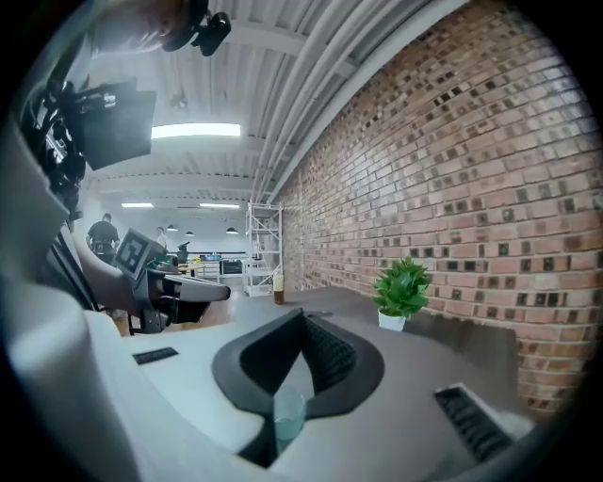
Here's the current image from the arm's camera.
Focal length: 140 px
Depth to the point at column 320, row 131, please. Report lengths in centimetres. 137.7 centimetres
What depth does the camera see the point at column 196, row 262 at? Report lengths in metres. 2.588 metres
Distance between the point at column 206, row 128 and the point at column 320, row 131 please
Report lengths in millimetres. 1264 millimetres
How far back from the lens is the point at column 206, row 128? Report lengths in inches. 44.8 inches
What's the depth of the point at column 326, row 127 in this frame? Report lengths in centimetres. 128.6 centimetres
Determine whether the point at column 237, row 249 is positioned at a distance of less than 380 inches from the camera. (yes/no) yes
